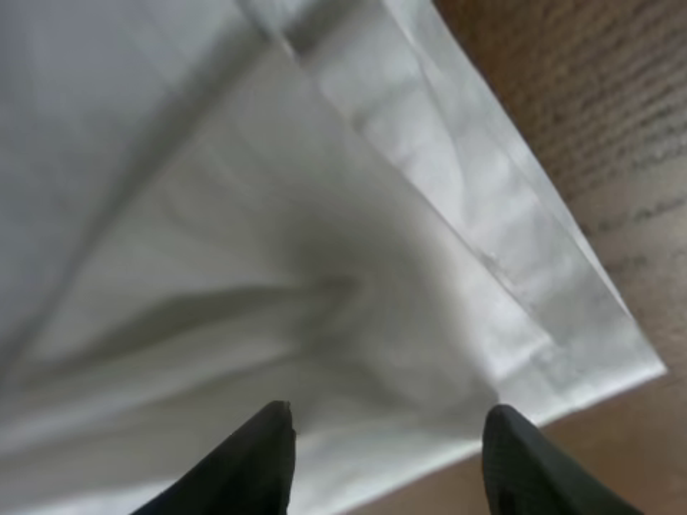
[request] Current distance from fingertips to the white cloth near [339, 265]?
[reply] Roughly 3.5cm.
